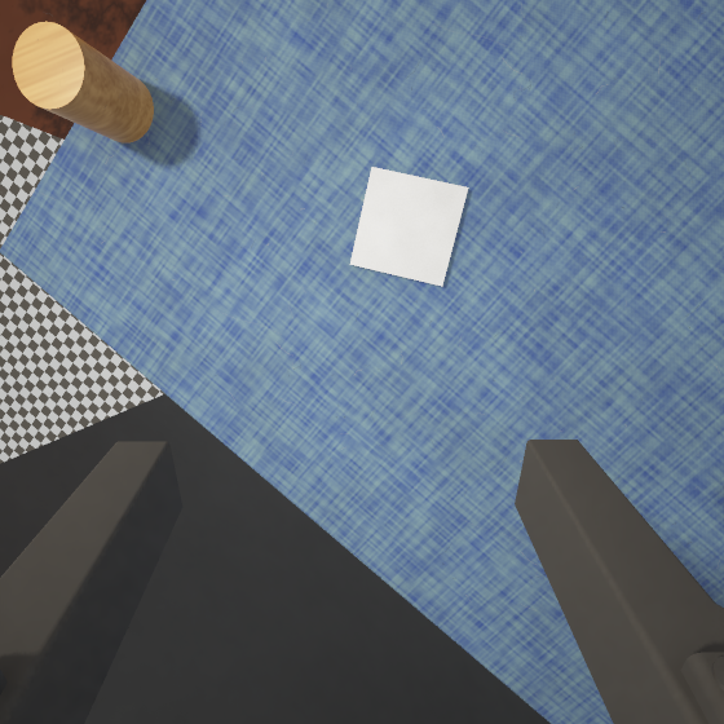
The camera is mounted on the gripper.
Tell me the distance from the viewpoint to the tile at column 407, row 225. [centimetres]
27.9 cm
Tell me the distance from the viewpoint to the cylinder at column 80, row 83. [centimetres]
23.6 cm
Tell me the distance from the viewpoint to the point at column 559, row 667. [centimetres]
31.7 cm
